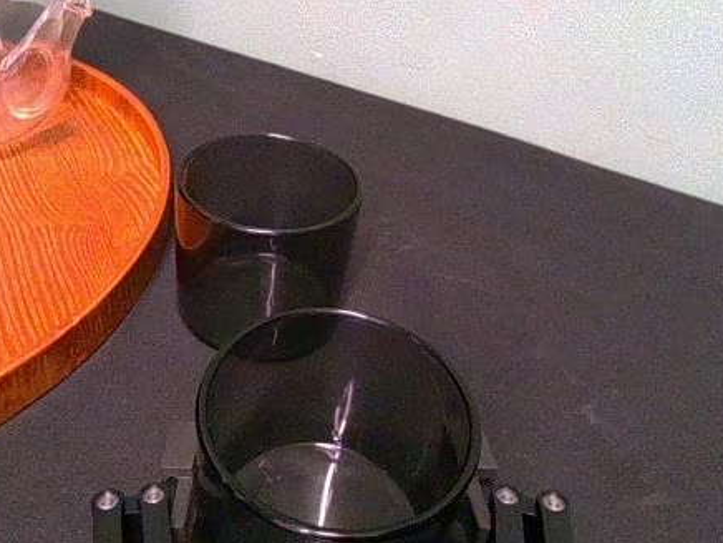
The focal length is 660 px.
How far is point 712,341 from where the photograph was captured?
28.6 centimetres

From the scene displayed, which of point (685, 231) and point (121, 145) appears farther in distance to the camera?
point (685, 231)

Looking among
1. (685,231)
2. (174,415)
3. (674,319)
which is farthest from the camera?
(685,231)

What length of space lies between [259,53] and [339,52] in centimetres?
6.6

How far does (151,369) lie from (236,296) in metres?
0.04

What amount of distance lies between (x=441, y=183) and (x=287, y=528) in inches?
9.62

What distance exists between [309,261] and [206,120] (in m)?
0.20

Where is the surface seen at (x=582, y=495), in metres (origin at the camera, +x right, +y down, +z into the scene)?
(0.069, 0.070, 0.214)

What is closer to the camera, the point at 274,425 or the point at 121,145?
the point at 274,425

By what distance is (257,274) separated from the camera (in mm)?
210

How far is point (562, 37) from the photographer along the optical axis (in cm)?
38.2

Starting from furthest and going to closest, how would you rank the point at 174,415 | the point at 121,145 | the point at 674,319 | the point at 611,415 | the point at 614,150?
the point at 614,150
the point at 121,145
the point at 674,319
the point at 611,415
the point at 174,415

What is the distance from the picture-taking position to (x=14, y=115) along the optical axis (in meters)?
0.29

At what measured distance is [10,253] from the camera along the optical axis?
252mm

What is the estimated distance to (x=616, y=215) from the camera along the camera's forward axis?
0.36 m

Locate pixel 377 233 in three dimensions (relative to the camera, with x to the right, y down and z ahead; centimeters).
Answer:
(0.7, -1.8, 31.0)

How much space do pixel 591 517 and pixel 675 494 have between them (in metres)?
0.03

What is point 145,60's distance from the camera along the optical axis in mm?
428

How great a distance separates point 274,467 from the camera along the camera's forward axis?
0.19 meters

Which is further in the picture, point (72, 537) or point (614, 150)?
point (614, 150)

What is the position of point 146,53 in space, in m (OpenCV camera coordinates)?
(-0.150, -0.152, 0.438)

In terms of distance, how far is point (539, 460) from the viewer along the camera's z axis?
223 mm

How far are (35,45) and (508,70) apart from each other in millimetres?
268
